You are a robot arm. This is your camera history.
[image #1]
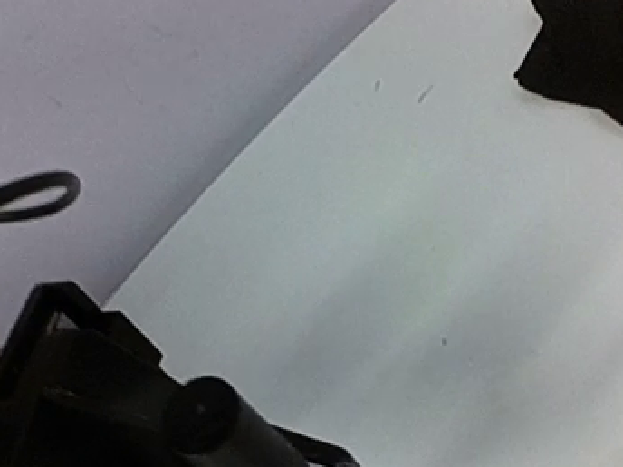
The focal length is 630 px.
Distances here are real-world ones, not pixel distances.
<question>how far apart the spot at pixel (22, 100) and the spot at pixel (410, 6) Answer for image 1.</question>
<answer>about 17.0 in</answer>
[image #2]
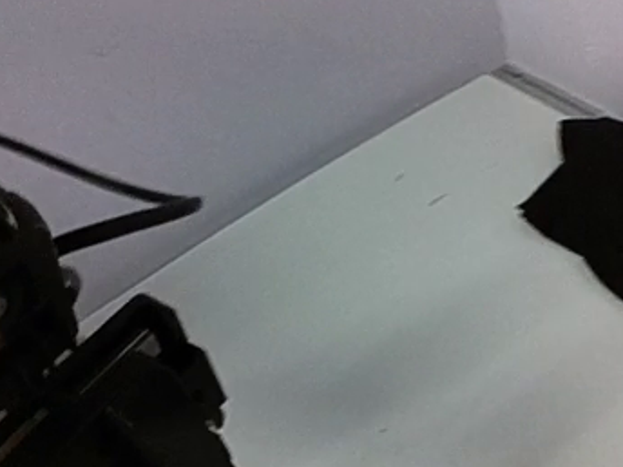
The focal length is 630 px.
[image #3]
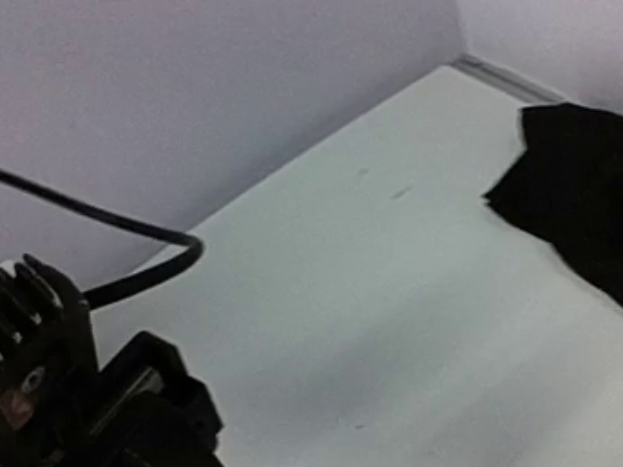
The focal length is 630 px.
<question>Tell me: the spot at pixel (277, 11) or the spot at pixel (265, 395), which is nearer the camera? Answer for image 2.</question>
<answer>the spot at pixel (265, 395)</answer>
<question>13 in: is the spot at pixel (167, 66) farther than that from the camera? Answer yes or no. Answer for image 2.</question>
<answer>yes</answer>
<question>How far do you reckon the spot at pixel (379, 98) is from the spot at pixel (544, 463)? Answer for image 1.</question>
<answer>about 15.5 in</answer>
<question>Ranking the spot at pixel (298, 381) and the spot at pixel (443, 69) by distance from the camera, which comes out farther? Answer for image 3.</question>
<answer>the spot at pixel (443, 69)</answer>
